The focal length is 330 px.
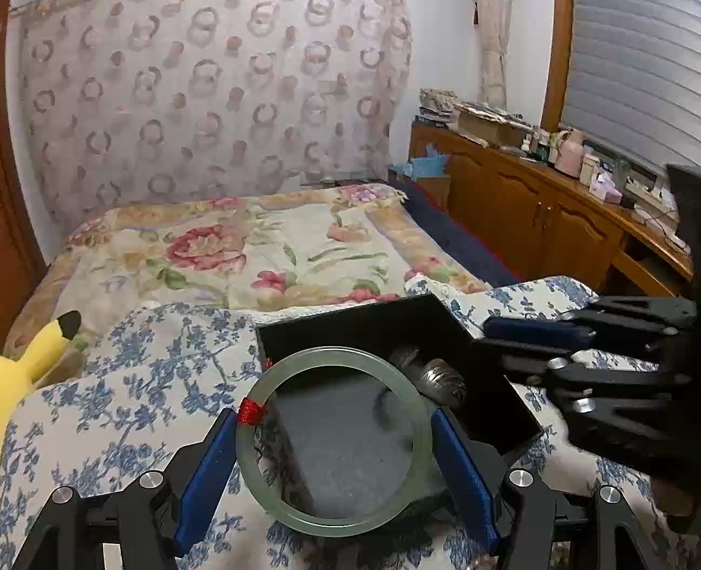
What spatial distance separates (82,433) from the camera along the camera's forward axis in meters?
0.168

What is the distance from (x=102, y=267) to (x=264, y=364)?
913 millimetres

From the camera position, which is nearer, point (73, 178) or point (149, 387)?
point (149, 387)

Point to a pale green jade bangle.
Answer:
(278, 506)

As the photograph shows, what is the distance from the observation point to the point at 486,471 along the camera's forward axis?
7.4 centimetres

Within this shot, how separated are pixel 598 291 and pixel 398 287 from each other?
93.2 cm

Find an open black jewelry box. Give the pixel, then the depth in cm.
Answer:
[370,319], 22.0 cm

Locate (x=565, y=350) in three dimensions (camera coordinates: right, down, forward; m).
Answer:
(0.100, 0.027, 0.129)

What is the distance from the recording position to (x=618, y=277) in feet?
3.432

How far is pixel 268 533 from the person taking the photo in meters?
0.141

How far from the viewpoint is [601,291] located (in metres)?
1.087

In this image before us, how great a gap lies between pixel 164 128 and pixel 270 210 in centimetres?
99.6

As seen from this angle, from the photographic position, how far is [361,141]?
1.973 m

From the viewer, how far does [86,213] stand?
1499 mm

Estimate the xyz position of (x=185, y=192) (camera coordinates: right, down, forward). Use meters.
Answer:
(-0.955, -0.574, 1.745)

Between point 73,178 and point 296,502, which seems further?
point 73,178

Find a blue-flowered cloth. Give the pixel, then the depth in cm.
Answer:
(132, 392), 20.5 cm

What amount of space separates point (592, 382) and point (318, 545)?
0.517 feet

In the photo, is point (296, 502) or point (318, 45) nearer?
point (296, 502)

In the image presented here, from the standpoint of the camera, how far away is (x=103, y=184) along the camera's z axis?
1.471m
